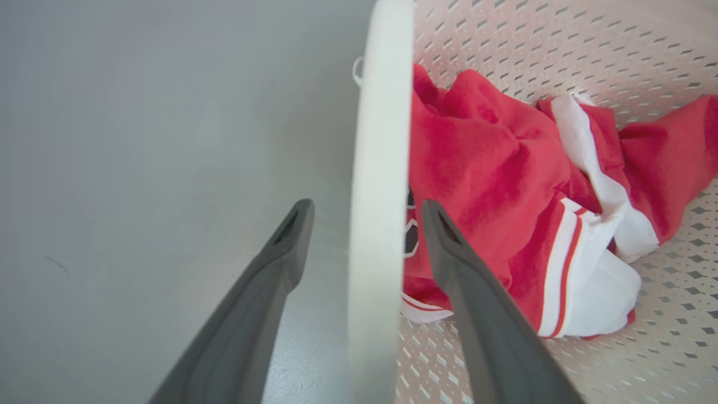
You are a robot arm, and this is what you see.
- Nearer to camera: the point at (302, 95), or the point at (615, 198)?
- The point at (615, 198).
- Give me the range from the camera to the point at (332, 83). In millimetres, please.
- 220 mm.
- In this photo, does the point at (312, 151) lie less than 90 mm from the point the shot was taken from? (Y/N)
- N.
